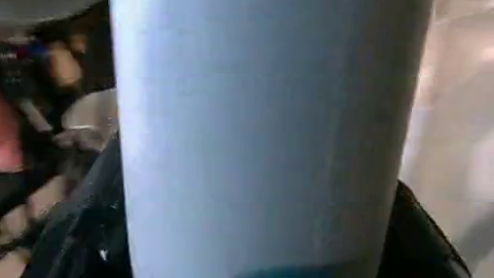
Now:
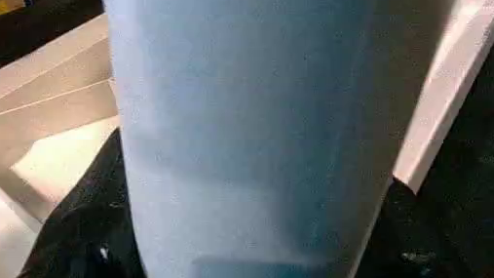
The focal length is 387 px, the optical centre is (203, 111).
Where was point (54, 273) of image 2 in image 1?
on the gripper
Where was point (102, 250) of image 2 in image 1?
on the gripper
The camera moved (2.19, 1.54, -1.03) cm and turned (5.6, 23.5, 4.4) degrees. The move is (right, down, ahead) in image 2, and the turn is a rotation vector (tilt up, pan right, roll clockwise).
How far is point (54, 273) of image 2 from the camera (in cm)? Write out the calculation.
Same point in image 1: it moves with the camera, so can't triangulate
Depth by eye ≈ 6.0 cm
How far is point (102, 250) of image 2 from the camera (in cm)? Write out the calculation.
Same point in image 1: it moves with the camera, so can't triangulate
Depth by eye ≈ 6.6 cm
